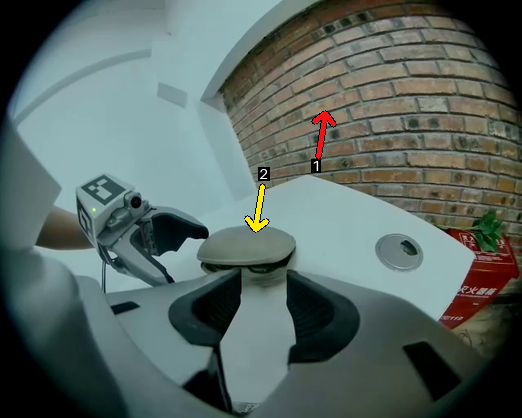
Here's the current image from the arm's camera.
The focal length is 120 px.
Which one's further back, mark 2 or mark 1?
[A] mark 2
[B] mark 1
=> B
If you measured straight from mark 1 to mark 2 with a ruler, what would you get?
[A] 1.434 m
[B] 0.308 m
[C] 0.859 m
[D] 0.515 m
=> D
